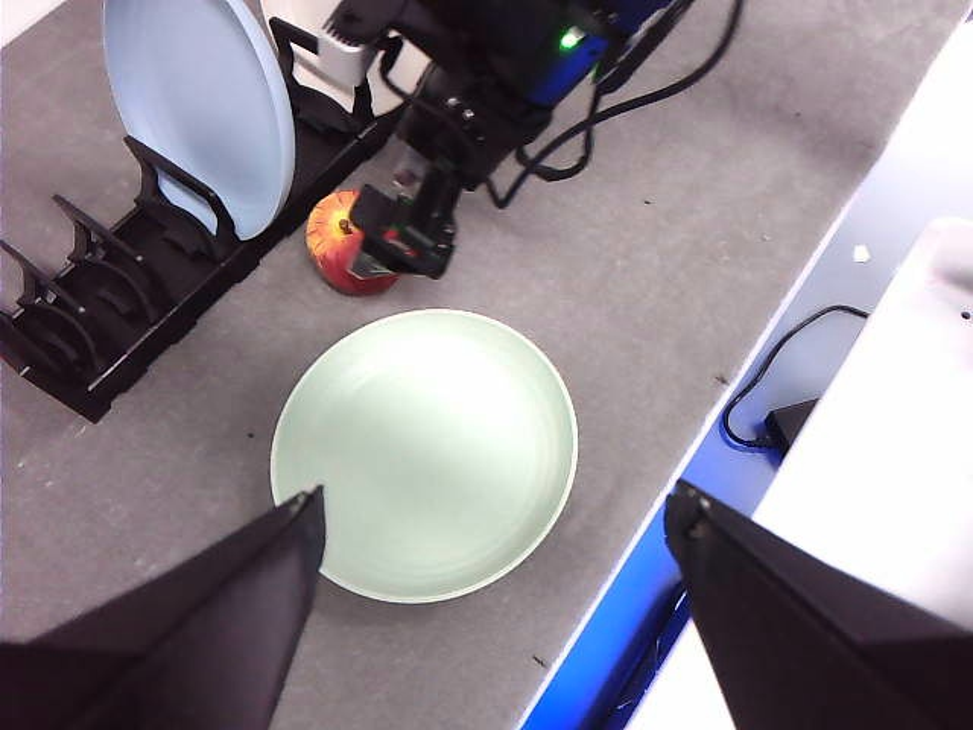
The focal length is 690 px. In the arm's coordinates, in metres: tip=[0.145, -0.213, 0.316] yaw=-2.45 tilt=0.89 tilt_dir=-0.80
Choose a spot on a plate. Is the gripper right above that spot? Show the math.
Plate: at (434, 426)
Going straight down, the gripper lands at: (552, 681)
Offset right in the picture ≈ -0.073 m
Offset up in the picture ≈ 0.158 m
Picture right, in the arm's axes = (cos(yaw), sin(yaw)) = (cos(-2.45), sin(-2.45)) = (-0.770, -0.638)
Picture up, in the arm's axes = (-sin(yaw), cos(yaw)) = (0.638, -0.770)
Move = offset right × picture right + offset up × picture up = -0.073 × (-0.770, -0.638) + 0.158 × (0.638, -0.770) = (0.157, -0.075) m
Target = tip + move = (0.145, -0.213) + (0.157, -0.075) = (0.302, -0.288) m
Distance to move = √(0.157² + (-0.075)²) = 0.174 m
Lined up (within 0.02 m)? 0.174 ≥ 0.02, so no
